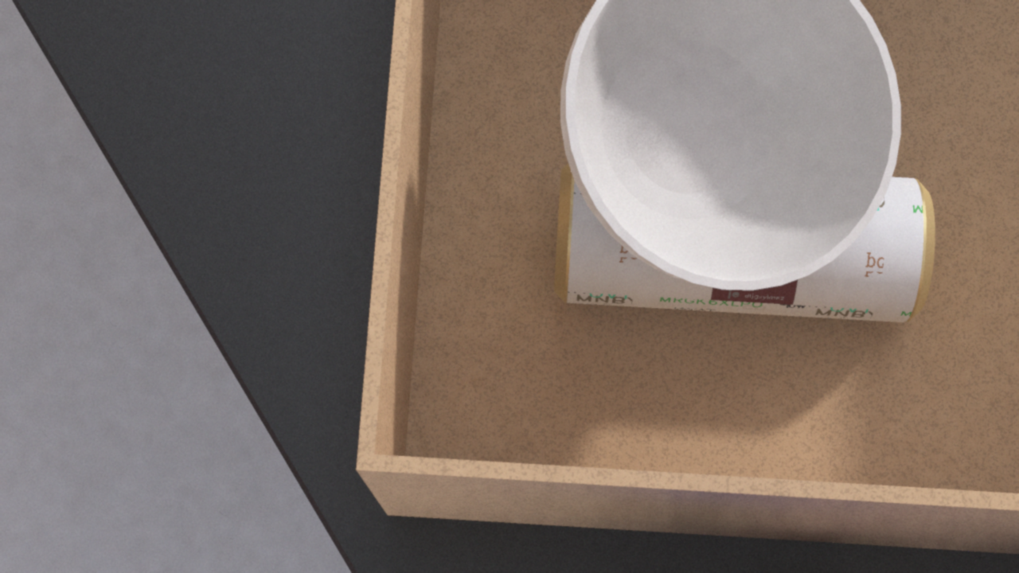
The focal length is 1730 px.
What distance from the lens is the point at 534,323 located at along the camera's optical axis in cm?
65.7

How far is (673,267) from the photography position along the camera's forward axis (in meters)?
0.555

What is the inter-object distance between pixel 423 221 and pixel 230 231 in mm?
75

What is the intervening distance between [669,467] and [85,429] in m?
1.003

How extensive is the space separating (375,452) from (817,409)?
0.196 metres

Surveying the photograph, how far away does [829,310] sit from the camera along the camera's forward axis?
2.048 ft

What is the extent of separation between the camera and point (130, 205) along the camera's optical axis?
5.229ft

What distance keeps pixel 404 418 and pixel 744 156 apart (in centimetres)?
15.5

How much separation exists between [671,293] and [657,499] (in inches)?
3.84

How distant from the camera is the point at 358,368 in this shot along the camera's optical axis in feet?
2.154

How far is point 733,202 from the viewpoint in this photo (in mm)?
611

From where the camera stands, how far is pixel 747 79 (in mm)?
615

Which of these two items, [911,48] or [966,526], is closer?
[966,526]

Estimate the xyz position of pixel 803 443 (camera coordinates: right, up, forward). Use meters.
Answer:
(0.110, -0.059, 0.645)

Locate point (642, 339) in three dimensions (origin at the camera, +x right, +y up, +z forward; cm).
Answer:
(5.0, -2.0, 65.5)

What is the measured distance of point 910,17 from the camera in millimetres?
686

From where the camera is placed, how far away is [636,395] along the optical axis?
65.0 centimetres

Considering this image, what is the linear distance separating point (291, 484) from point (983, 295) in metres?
0.964

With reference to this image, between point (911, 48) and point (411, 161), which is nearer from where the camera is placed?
point (411, 161)

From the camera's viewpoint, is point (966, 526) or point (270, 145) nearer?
point (966, 526)

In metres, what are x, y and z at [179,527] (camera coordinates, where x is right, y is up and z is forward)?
(-0.291, -0.212, 1.521)
